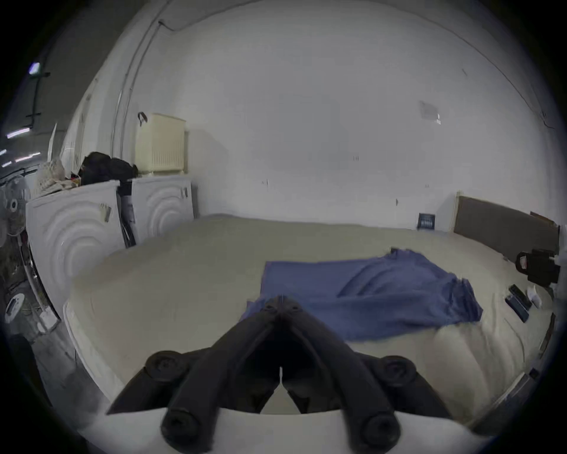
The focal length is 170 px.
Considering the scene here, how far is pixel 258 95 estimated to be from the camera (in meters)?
1.004

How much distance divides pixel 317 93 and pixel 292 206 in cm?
86.8

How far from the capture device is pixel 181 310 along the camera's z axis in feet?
1.000

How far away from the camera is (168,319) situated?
10.67 inches

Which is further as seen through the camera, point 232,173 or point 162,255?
point 232,173

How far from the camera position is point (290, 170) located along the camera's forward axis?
3.714 feet

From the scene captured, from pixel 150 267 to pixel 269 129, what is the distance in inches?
43.67

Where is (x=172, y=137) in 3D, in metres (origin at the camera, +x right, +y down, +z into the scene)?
(-0.873, -0.710, 1.006)

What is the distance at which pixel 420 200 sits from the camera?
99.0cm

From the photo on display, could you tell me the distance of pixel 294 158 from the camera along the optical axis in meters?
1.103

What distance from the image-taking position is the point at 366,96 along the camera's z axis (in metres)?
0.870

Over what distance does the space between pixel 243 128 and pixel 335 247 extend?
1067 mm

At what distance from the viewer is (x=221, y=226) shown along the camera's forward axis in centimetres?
96.4

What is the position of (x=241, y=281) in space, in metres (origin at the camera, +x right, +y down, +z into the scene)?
(-0.115, 0.147, 0.431)

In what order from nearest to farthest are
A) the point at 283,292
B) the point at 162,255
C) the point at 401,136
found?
the point at 283,292 < the point at 162,255 < the point at 401,136

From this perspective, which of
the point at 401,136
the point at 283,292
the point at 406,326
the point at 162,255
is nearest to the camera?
the point at 406,326

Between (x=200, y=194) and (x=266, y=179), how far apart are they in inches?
24.52

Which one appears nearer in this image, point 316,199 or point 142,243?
point 142,243

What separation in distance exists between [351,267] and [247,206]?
0.960 meters

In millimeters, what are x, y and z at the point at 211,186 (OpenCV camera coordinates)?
(-606, -339, 1286)

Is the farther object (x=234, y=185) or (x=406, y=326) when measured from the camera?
(x=234, y=185)

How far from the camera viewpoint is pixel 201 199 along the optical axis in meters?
1.335

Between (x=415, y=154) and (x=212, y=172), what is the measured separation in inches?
63.15
